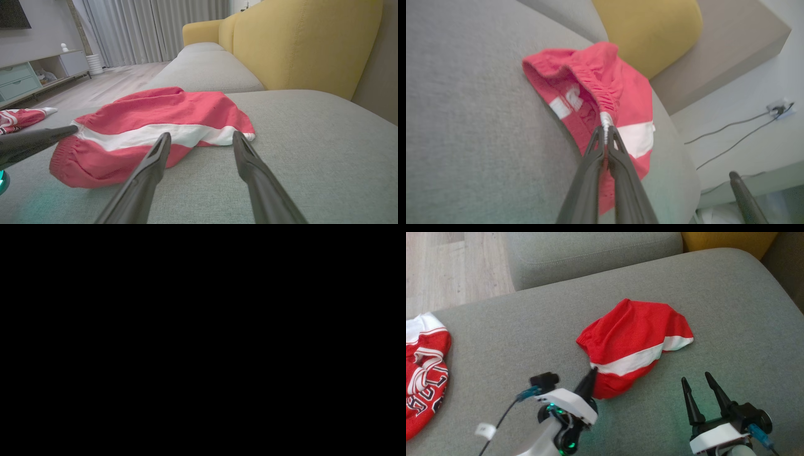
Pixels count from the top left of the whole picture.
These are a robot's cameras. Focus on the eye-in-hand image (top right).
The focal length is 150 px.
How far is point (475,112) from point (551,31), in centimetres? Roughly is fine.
around 21 centimeters
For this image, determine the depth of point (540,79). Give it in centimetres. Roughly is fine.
around 16 centimeters
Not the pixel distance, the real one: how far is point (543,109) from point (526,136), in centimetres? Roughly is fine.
around 4 centimeters
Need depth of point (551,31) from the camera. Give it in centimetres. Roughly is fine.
around 26 centimeters
